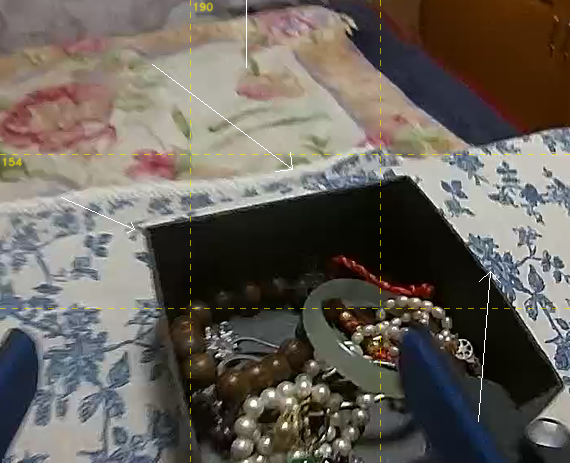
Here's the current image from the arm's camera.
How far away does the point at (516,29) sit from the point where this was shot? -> Roughly 139 cm
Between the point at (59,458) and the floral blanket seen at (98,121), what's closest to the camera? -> The point at (59,458)
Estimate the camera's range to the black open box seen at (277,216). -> Roughly 23 cm
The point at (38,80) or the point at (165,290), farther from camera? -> The point at (38,80)
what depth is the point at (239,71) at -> Roughly 108 cm
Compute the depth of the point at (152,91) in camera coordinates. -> Roughly 100 cm
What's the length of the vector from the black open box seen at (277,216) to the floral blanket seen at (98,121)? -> Roughly 79 cm
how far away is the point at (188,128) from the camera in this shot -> Roughly 90 cm
